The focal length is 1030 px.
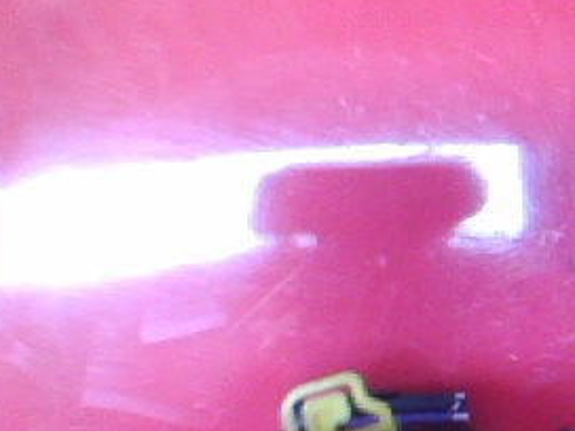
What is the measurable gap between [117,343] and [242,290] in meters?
0.023

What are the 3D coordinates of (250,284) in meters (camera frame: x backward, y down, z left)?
(-0.176, 0.012, 0.006)

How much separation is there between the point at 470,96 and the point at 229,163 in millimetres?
42

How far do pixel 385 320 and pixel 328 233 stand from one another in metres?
0.018

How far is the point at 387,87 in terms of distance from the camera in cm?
17.4

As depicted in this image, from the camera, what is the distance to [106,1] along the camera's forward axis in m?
0.179

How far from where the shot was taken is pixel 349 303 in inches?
6.84

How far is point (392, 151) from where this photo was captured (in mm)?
174

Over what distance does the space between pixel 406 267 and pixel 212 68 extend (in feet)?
0.152

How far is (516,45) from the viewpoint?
0.566 ft

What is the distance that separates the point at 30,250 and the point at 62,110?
2.4cm

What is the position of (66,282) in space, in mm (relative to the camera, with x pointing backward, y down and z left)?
(-178, 11, 37)

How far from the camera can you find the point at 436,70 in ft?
0.569

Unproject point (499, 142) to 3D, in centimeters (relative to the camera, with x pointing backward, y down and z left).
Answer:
(-17.2, -1.2, -3.6)

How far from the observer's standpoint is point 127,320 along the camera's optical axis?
0.582ft

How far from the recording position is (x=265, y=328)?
0.175 metres

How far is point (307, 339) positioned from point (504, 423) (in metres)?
0.036

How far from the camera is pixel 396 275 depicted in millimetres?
173
